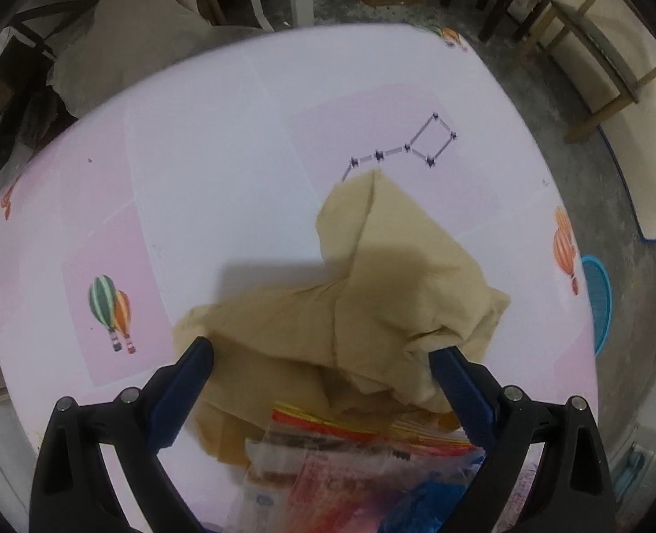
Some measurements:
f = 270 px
Where in the image can you see the pink table?
[215, 169]
Point to the crumpled tan paper.
[365, 301]
Tell me the distance between point [483, 175] and point [164, 401]. Measure in cm. Roughly is fine. Say it as you would aloud.
eighteen centimetres
